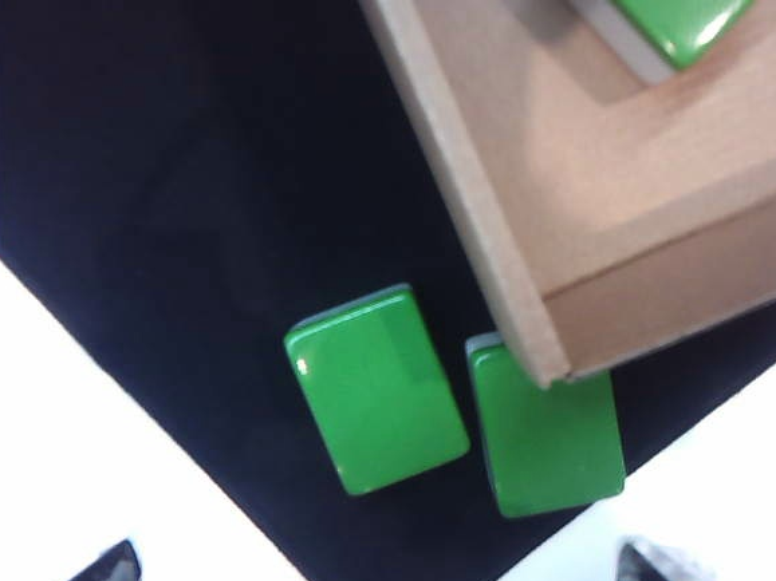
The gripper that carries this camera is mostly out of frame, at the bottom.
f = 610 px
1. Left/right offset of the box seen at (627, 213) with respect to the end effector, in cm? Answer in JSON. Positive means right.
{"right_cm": 6.0}
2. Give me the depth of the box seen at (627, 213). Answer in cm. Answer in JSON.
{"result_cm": 16.4}
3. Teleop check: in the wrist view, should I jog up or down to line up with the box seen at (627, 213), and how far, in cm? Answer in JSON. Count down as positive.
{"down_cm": -2.5}
